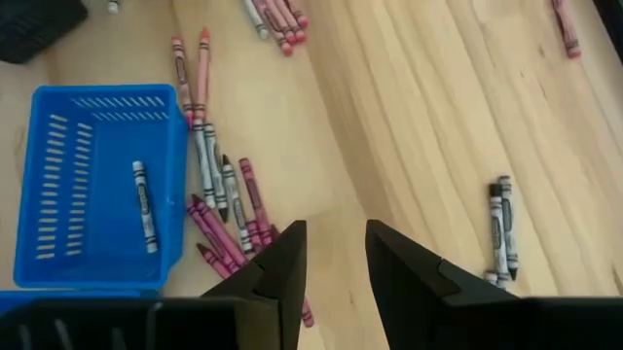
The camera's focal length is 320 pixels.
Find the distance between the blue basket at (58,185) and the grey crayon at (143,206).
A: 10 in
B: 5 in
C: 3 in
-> C: 3 in
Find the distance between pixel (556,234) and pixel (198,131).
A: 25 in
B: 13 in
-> B: 13 in
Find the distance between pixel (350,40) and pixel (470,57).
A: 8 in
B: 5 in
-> B: 5 in
